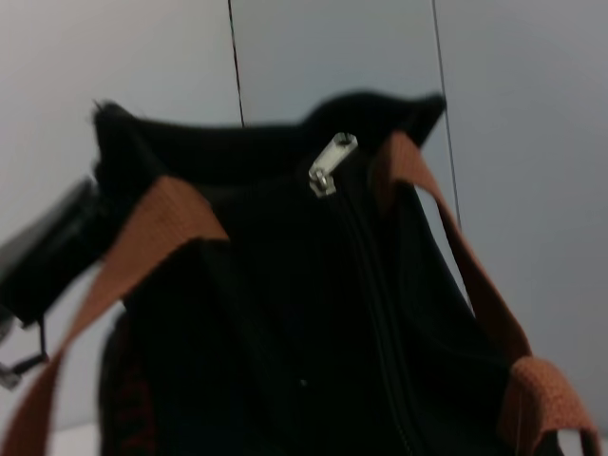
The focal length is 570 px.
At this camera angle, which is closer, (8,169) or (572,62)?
(572,62)

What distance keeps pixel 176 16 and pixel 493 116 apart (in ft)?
1.735

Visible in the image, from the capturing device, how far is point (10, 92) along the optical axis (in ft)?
2.399

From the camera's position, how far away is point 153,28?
2.788ft

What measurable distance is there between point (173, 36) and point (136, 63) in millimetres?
75

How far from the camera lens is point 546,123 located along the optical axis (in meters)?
0.530

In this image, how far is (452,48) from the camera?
1.974ft

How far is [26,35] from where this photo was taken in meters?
0.746

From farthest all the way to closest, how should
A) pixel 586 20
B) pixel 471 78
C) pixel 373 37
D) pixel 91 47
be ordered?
pixel 91 47 → pixel 373 37 → pixel 471 78 → pixel 586 20

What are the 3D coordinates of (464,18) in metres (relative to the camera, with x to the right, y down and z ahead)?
(0.155, -0.213, 0.588)

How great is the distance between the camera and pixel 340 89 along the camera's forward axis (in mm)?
739

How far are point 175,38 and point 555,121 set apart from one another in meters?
0.578

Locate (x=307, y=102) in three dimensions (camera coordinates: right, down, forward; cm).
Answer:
(-0.5, -17.5, 79.5)

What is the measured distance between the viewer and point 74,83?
0.780m

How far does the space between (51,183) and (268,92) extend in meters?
0.328

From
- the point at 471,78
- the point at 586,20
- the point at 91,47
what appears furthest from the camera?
the point at 91,47

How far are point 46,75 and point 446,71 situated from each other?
1.676ft

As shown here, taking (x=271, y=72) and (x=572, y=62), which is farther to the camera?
(x=271, y=72)

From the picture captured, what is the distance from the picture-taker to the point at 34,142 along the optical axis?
2.442ft

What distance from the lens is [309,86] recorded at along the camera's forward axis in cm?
78.8

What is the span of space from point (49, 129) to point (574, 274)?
2.119 ft

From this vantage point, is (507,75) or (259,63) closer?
(507,75)

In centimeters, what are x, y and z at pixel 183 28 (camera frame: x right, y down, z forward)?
(-19.2, -30.4, 87.8)
